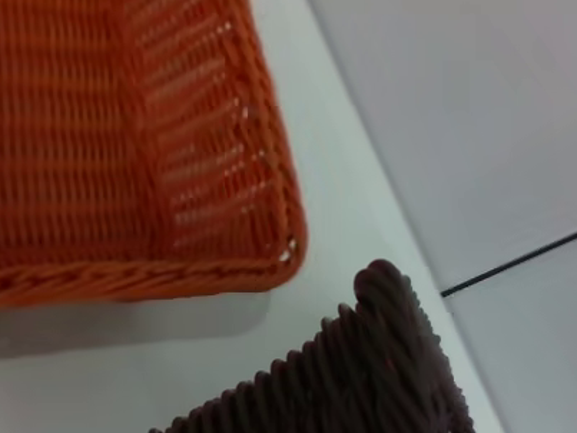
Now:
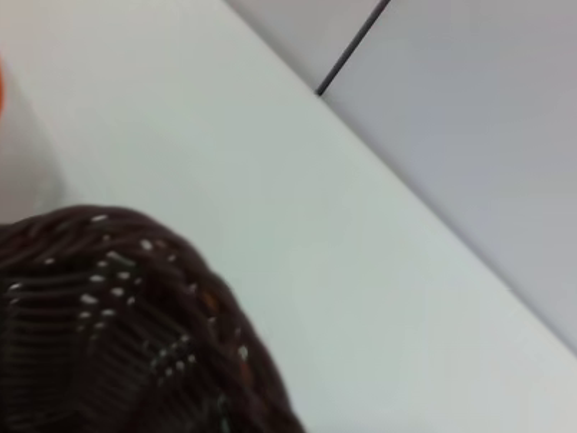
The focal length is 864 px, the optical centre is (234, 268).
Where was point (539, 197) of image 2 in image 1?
out of view
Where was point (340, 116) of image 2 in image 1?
[453, 316]
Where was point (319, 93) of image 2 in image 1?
[444, 295]
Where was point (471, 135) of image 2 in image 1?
[547, 368]
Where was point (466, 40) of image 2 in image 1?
[568, 307]
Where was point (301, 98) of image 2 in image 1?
[432, 293]
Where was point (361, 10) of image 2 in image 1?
[501, 256]
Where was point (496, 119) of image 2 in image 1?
[569, 365]
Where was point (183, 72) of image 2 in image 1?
[362, 248]
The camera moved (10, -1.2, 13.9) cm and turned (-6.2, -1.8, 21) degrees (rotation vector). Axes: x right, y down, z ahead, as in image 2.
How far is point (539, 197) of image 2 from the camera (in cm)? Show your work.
In image 1: out of view, so can't triangulate
Estimated depth ≈ 37.3 cm
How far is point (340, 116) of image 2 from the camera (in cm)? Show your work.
In image 1: (453, 316)
Lens distortion: small
Without the rotation = (453, 316) rotated by (6.2, 1.8, -21) degrees = (468, 137)
Disparity in x = 468 − 340 = 128 px
Pixels from centre = 468 − 234 = 234 px
Depth = (focal length × move right − pixels from centre × move ahead) / disparity = (864 × 10 − 234 × 13.9) / 128 = (8640 − 3252.6) / 128 = 5387.4 / 128 = 42.1 cm
